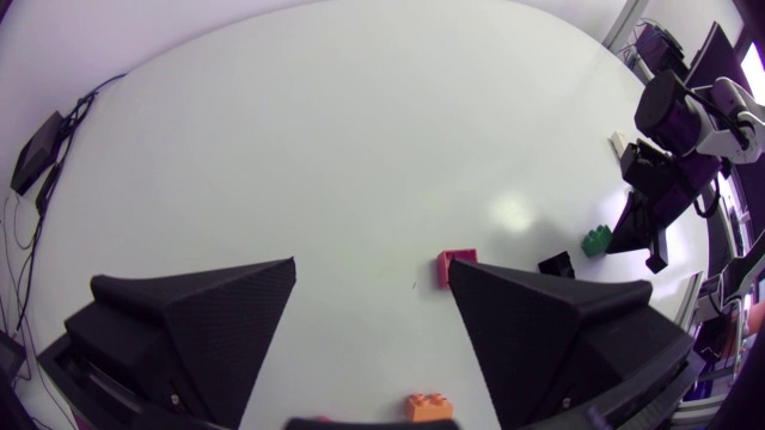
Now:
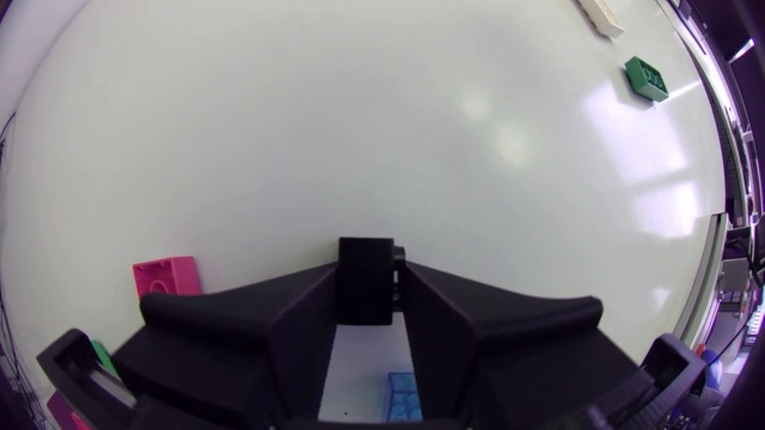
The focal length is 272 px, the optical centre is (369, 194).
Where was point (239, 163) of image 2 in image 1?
[488, 213]
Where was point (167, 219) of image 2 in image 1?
[445, 233]
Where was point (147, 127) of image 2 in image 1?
[420, 175]
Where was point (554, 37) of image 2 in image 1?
[599, 171]
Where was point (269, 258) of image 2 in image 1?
[503, 259]
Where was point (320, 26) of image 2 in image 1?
[512, 154]
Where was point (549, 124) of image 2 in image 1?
[595, 217]
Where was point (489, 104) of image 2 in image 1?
[575, 206]
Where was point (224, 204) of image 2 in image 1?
[482, 231]
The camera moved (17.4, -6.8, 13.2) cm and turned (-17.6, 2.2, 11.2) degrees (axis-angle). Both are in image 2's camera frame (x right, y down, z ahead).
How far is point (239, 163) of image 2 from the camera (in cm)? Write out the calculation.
Match in image 1: (488, 213)
Lens distortion: too large to triangulate
Depth ≈ 12.7 cm
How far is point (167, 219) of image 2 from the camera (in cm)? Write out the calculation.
Match in image 1: (445, 233)
Lens distortion: too large to triangulate
Depth ≈ 12.1 cm
